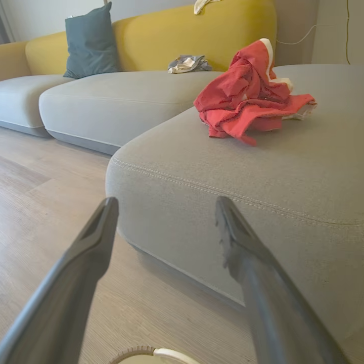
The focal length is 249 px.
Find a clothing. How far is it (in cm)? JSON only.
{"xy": [251, 95], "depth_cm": 45.9}
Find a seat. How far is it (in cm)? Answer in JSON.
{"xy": [255, 166], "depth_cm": 41.0}
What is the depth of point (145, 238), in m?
0.571
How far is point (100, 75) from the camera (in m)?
1.530
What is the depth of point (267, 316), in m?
0.063
